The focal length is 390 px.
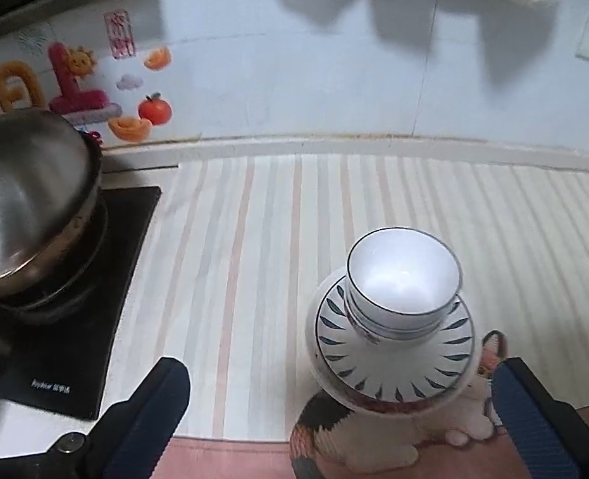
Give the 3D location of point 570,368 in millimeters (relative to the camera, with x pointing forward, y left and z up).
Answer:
(402, -364, -174)

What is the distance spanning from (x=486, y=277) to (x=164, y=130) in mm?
590

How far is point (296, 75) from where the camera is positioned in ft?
1.881

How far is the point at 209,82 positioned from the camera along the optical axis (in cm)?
58.4

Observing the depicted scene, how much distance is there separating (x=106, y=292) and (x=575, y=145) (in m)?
0.891

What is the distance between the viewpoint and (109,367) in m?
0.447

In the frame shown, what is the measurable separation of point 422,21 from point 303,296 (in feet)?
1.418

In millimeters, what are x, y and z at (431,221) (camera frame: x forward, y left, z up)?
(582, -213, 29)

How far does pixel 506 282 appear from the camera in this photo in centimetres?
50.0

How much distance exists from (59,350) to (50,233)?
17.3cm

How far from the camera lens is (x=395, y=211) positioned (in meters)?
0.598

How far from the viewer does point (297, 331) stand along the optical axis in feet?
1.556

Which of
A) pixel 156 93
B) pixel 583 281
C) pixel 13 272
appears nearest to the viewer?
pixel 13 272

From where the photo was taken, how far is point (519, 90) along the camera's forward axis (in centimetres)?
55.2

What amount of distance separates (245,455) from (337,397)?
123 mm

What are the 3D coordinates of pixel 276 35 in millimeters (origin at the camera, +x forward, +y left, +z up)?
(519, 34, 300)

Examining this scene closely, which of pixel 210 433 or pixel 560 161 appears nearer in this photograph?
pixel 210 433

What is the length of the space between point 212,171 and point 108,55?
280mm

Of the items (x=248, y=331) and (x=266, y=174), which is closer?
(x=248, y=331)

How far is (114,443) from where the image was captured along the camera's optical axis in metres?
0.078

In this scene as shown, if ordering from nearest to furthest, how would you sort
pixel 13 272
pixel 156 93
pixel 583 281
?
pixel 13 272 → pixel 583 281 → pixel 156 93

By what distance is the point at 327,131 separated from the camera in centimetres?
65.8

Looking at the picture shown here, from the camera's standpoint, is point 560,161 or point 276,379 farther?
point 560,161
